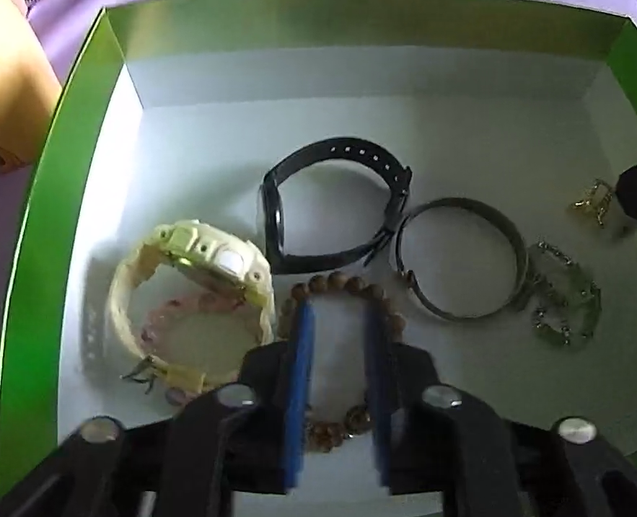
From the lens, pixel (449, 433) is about 7.0 centimeters away.
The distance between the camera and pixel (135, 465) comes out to 6.7 centimeters.
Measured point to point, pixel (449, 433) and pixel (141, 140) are 20.9 centimeters apart.
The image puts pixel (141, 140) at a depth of 21.7 centimeters.
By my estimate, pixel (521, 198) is 20.6 centimeters from the camera.
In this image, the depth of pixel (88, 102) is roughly 15.9 centimeters.
